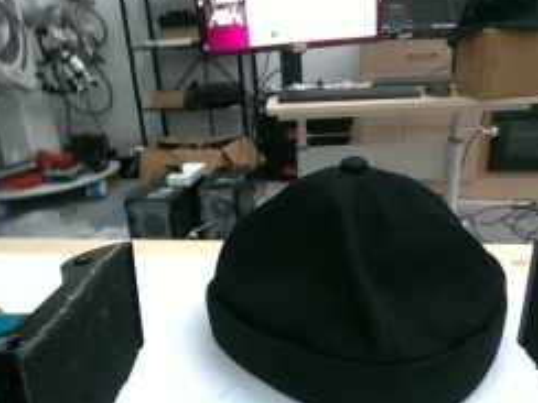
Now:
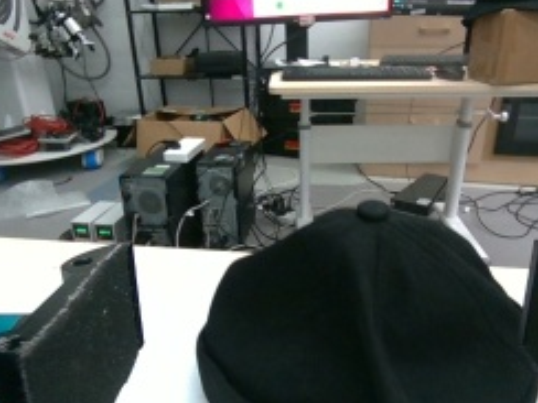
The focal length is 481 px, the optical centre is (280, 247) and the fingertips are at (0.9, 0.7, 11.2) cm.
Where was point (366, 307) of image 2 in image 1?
[349, 239]
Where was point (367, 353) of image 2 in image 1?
[351, 276]
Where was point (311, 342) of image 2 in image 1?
[305, 275]
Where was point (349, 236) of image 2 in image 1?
[334, 184]
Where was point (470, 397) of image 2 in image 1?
[443, 313]
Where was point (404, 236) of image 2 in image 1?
[381, 183]
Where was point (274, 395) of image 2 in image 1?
[275, 320]
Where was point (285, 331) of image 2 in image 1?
[282, 269]
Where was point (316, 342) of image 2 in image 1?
[309, 274]
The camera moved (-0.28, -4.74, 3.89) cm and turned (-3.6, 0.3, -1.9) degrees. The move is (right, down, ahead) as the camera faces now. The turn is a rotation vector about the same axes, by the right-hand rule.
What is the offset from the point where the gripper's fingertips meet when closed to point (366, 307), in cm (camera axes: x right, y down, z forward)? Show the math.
Same point in image 1: (349, 239)
Lens distortion: small
Corrected for the turn = (349, 239) rotated by (3.6, -0.3, 1.9) degrees = (347, 211)
Parallax in y = 211 − 307 = -96 px
Pixels from centre = 211 − 247 = -36 px
Depth = (focal length × move down − pixels from centre × move ahead) ÷ parallax = (481 × (-4.74) − (-36) × 3.89) ÷ (-96) = (-2279.94 − (-140.04)) ÷ (-96) = -2139.9 ÷ (-96) = 22.3 cm
Right of the camera = (x − centre x) × depth ÷ focal length = (366 − 280) × 22.3 ÷ 481 = 4.0 cm
Down from the camera = (y − centre y) × depth ÷ focal length = (307 − 247) × 22.3 ÷ 481 = 2.8 cm
Offset = (right, down, depth) − fingertips = (4.0, 2.8, 22.3) − (0.9, 0.7, 11.2) = (3.1, 2.1, 11.1) cm
Between the fingers? no
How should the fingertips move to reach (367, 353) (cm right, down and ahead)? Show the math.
Same point in image 1: (351, 276)
Lens distortion: small
Corrected for the turn = (351, 276) rotated by (3.6, -0.3, 1.9) degrees = (348, 248)
Parallax in y = 248 − 353 = -105 px
Pixels from centre = 248 − 247 = 1 px
Depth = (focal length × move down − pixels from centre × move ahead) ÷ parallax = (481 × (-4.74) − 1 × 3.89) ÷ (-105) = (-2279.94 − 3.89) ÷ (-105) = -2283.83 ÷ (-105) = 21.8 cm
Right of the camera = (x − centre x) × depth ÷ focal length = (367 − 280) × 21.8 ÷ 481 = 3.9 cm
Down from the camera = (y − centre y) × depth ÷ focal length = (353 − 247) × 21.8 ÷ 481 = 4.8 cm
Offset = (right, down, depth) − fingertips = (3.9, 4.8, 21.8) − (0.9, 0.7, 11.2) = (3.0, 4.1, 10.6) cm
Between the fingers? no
